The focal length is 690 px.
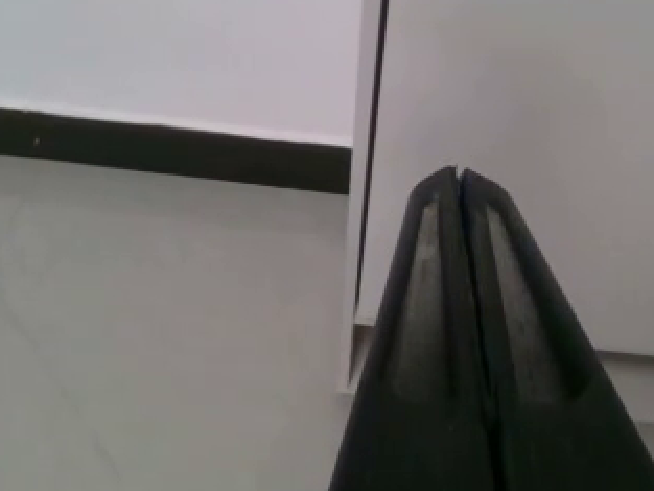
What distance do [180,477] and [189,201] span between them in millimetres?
246

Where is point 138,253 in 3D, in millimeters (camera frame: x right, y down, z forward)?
(-161, 6, 605)

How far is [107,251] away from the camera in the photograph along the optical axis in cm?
60.6

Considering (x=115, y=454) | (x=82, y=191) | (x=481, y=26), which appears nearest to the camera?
(x=481, y=26)

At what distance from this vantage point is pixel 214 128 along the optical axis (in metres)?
0.613

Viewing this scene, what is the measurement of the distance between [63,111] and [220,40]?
17.0 centimetres

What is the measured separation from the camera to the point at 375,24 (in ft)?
0.887

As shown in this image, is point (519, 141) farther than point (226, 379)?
No

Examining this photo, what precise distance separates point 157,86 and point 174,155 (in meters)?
0.068

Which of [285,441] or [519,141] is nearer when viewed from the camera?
[519,141]

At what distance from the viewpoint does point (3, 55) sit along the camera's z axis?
590mm

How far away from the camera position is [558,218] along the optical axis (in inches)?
13.57

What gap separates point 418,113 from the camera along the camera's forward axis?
0.303 meters

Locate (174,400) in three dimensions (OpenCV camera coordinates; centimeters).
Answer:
(-11.5, 11.7, 53.5)

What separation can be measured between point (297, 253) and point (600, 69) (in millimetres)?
369

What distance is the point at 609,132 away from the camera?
298mm

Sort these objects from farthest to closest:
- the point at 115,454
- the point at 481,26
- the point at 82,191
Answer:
the point at 82,191, the point at 115,454, the point at 481,26

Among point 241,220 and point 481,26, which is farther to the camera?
point 241,220

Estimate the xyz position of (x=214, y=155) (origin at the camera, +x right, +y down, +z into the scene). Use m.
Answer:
(-0.102, -0.082, 0.627)

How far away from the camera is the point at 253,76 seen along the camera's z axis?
1.868 feet

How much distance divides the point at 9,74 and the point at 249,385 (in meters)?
0.336

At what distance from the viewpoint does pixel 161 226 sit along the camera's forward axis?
61.9 cm

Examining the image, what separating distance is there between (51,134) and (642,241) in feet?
1.681
